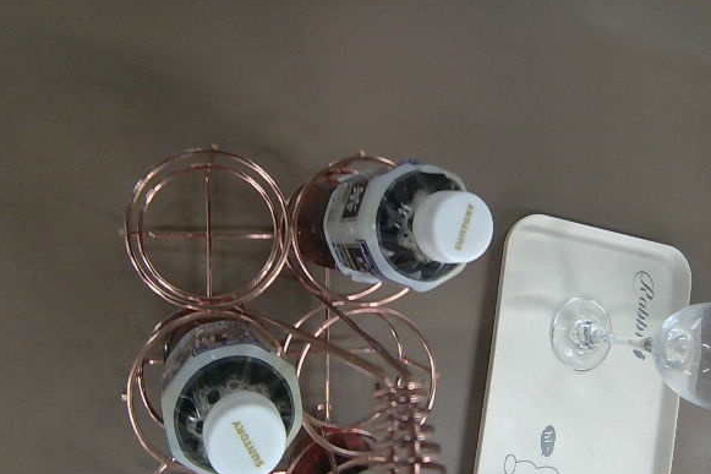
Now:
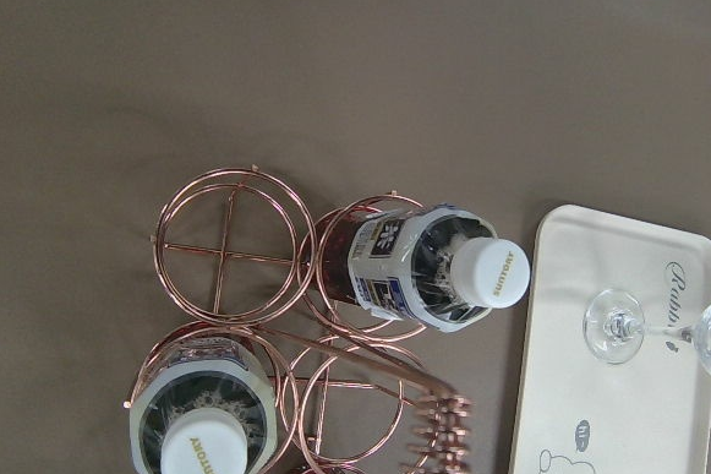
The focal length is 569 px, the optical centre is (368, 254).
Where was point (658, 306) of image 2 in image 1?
[626, 315]
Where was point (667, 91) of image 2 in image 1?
[640, 103]
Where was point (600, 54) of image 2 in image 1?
[574, 66]
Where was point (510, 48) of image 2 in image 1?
[485, 58]
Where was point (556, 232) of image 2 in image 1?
[525, 240]
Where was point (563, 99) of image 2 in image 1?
[536, 110]
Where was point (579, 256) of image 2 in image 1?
[548, 264]
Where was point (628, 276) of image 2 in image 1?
[596, 284]
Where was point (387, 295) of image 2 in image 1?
moved
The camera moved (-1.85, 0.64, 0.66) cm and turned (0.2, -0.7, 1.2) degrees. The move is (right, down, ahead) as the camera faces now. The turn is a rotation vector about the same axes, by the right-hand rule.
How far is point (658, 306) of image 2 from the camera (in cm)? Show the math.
Match in image 1: (626, 315)
Lens distortion: small
Without the rotation = (626, 315) rotated by (-0.2, 0.7, -1.2) degrees = (636, 312)
Disparity in x = 636 − 658 = -22 px
Pixels from centre = 636 − 368 = 268 px
Depth = (focal length × move right − pixels from centre × move ahead) ÷ disparity = (569 × (-1.85) − 268 × 0.66) ÷ (-22) = (-1052.65 − 176.88) ÷ (-22) = -1229.53 ÷ (-22) = 55.9 cm
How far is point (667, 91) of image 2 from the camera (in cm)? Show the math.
Match in image 1: (640, 103)
Lens distortion: small
Without the rotation = (640, 103) rotated by (-0.2, 0.7, -1.2) degrees = (645, 98)
Disparity in x = 645 − 667 = -22 px
Pixels from centre = 645 − 368 = 277 px
Depth = (focal length × move right − pixels from centre × move ahead) ÷ disparity = (569 × (-1.85) − 277 × 0.66) ÷ (-22) = (-1052.65 − 182.82) ÷ (-22) = -1235.47 ÷ (-22) = 56.2 cm
